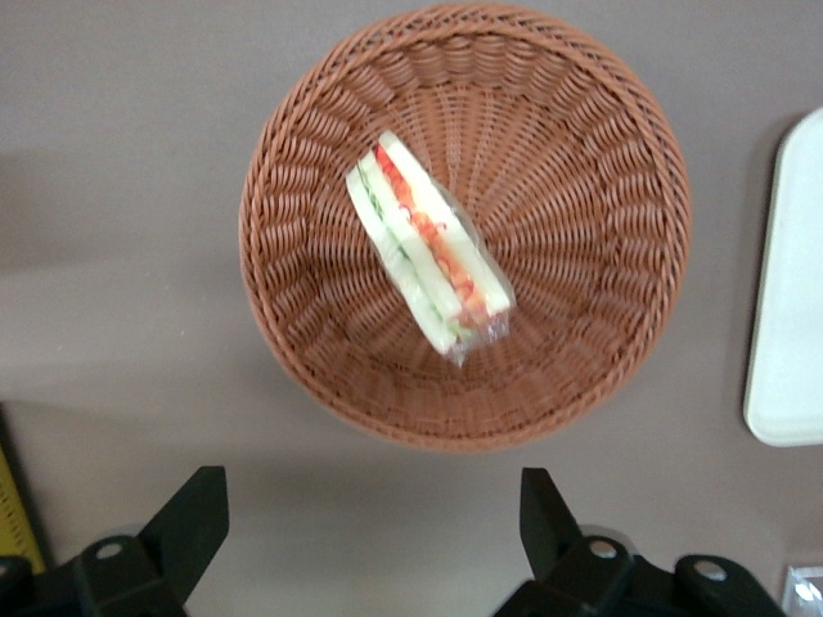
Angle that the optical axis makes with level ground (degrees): 73 degrees
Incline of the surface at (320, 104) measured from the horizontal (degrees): 64 degrees
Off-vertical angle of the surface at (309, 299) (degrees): 30 degrees
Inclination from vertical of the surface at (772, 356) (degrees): 87 degrees
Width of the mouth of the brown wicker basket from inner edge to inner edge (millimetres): 272 millimeters
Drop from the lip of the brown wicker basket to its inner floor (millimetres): 44 millimeters
